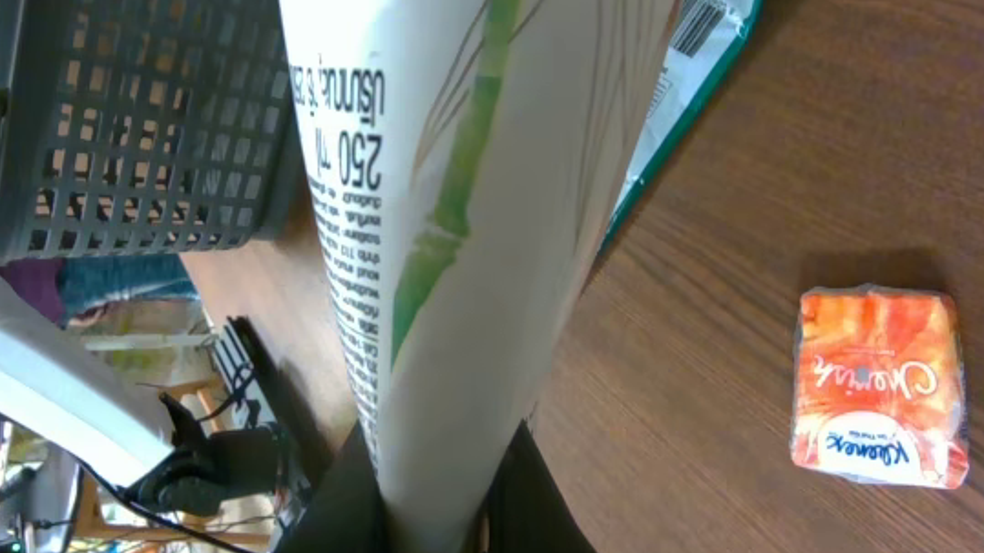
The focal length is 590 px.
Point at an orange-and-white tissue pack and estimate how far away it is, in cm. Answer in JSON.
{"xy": [879, 413], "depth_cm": 23.2}
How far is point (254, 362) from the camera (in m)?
0.66
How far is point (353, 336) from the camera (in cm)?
6.7
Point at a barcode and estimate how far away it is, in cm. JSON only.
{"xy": [703, 11], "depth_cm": 31.0}
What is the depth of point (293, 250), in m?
0.65
